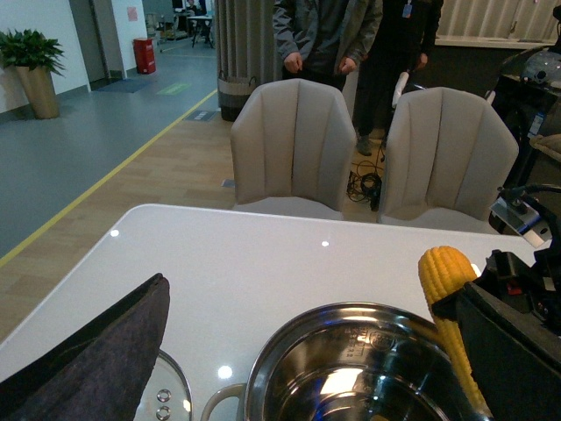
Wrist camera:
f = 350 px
What left-right and up-down translation of the end effector aligns it with the lid at <167, 396>, leaving depth alone? In centimetres, please. Digits only. Count left and down as positive. [15.0, 34.7]
gripper pushed 39 cm where it points... still short of the lid at <167, 396>? no
